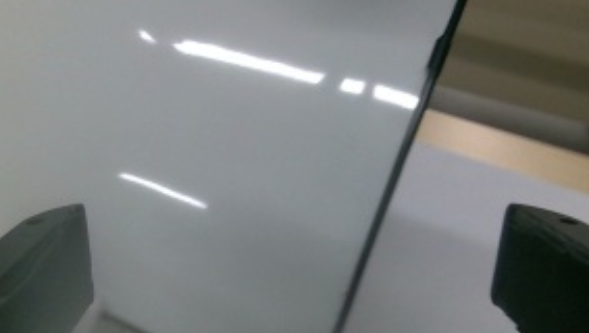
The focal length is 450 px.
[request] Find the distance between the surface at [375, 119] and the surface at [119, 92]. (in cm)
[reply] 10.7 centimetres
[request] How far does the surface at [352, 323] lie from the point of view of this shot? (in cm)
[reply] 23.1 centimetres
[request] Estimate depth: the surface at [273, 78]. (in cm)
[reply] 17.8 centimetres
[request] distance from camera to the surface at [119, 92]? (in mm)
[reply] 190 millimetres
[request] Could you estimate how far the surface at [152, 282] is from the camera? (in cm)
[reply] 17.9 centimetres
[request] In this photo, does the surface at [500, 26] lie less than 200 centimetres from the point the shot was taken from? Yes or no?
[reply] yes
